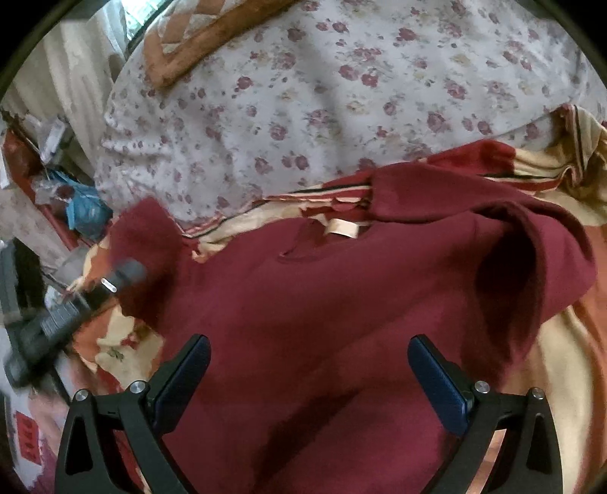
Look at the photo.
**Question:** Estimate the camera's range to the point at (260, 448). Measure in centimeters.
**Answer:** 14.3

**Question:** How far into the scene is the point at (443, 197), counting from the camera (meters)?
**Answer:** 0.210

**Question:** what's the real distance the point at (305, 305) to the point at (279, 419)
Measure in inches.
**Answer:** 3.8

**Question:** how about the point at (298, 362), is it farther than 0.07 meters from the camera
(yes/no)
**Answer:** Yes.

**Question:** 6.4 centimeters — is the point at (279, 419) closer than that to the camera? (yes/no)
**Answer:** No.

